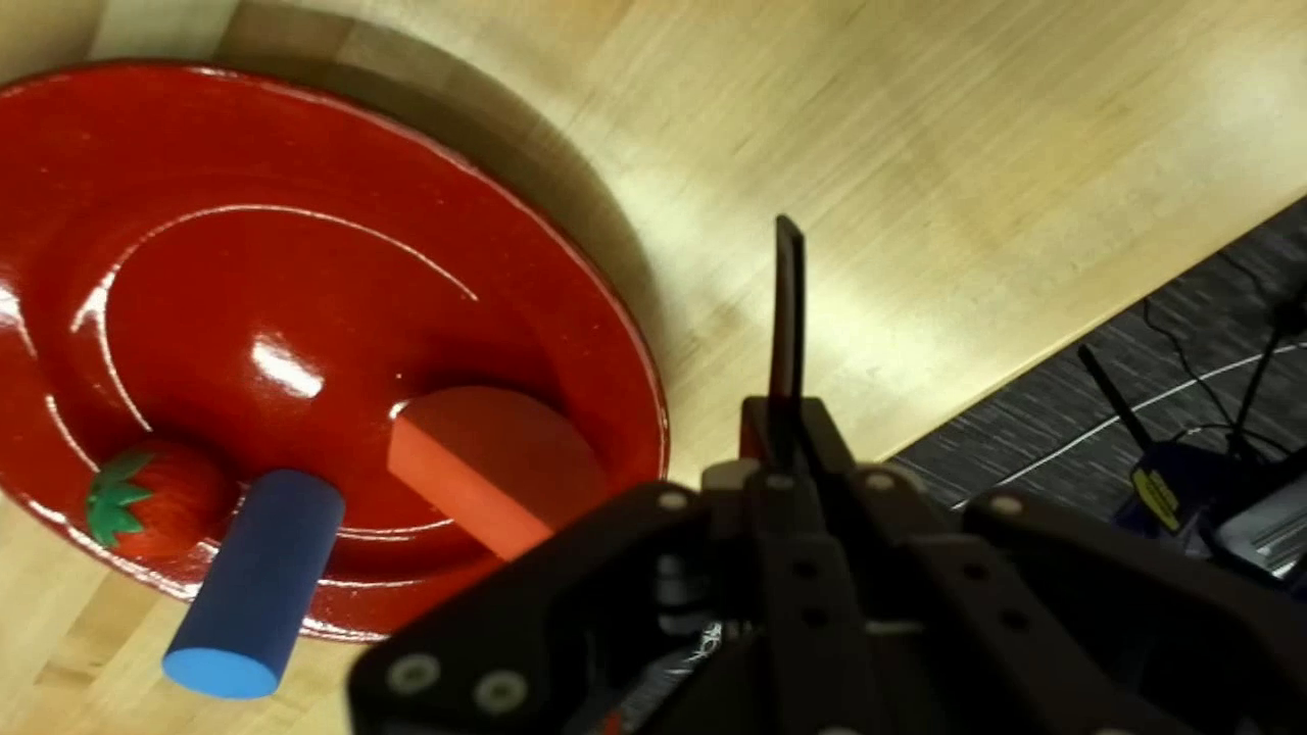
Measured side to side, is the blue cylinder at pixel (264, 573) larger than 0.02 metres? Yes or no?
Yes

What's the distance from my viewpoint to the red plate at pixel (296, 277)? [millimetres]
249 millimetres

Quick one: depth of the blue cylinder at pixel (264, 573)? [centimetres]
27.5 centimetres

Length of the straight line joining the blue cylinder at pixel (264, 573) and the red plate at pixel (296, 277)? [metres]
0.111 metres

